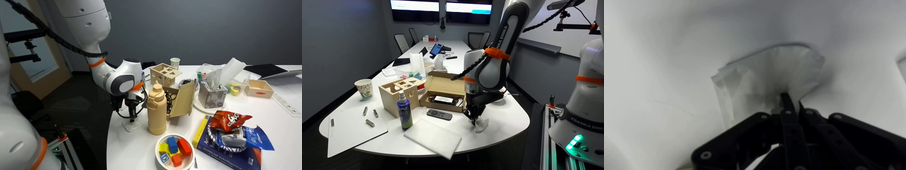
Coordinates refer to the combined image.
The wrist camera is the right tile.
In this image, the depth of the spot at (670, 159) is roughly 19.3 centimetres.
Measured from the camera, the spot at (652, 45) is 16.5 centimetres away.
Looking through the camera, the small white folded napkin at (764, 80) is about 16.7 centimetres away.
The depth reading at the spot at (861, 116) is 18.0 centimetres.
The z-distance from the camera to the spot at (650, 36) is 16.4 centimetres.
